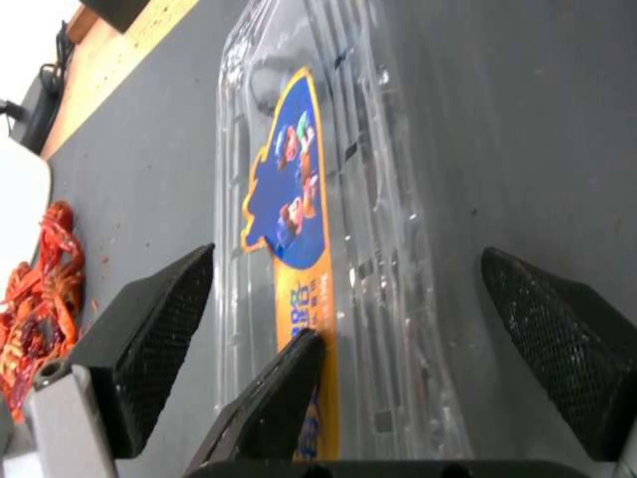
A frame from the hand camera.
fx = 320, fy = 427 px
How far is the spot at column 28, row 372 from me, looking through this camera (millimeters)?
297

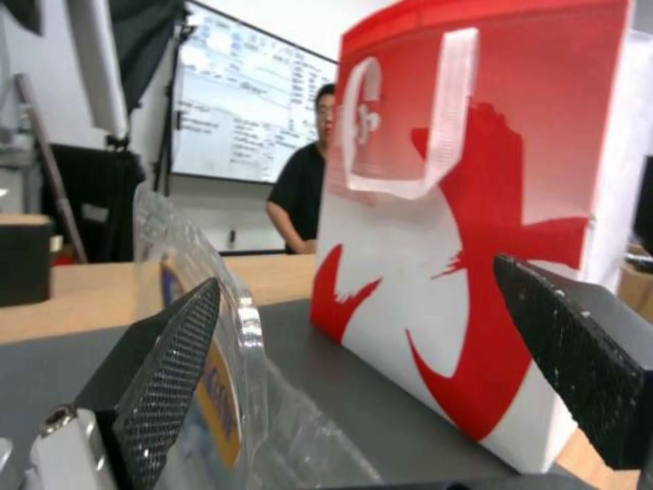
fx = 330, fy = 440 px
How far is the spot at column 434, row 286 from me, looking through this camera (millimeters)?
297

